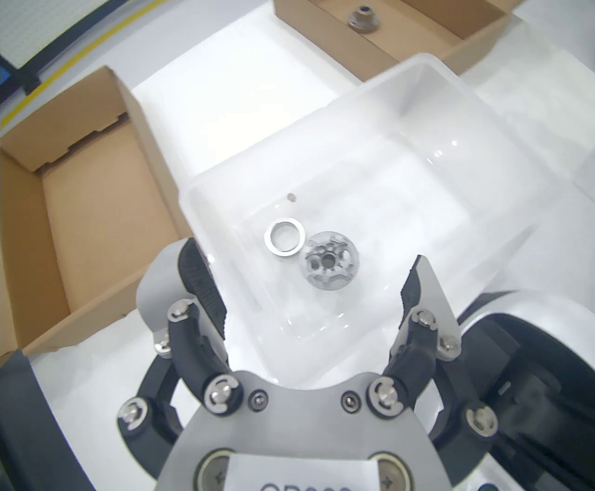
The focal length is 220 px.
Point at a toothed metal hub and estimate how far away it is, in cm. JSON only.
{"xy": [329, 263], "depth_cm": 21.4}
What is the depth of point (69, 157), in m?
0.341
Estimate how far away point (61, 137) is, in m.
0.325
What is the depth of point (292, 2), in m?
0.325
